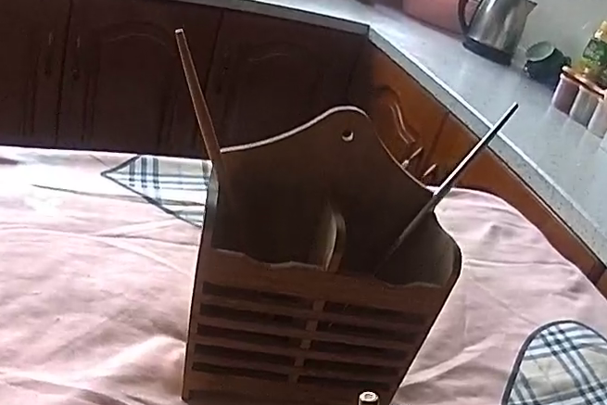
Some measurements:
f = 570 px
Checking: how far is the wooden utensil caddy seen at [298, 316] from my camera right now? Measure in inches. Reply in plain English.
Relative to the camera, the wooden utensil caddy seen at [298, 316] sits at a depth of 12.9 in.
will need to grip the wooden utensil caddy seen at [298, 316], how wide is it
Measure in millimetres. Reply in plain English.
For the wooden utensil caddy seen at [298, 316], the width is 146 mm.
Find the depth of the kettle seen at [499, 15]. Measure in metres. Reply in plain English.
The distance from the camera to the kettle seen at [499, 15] is 1.416 m.
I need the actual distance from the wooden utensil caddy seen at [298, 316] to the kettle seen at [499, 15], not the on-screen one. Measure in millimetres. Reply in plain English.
In the real scene, the wooden utensil caddy seen at [298, 316] and the kettle seen at [499, 15] are separated by 1380 mm, point to point.
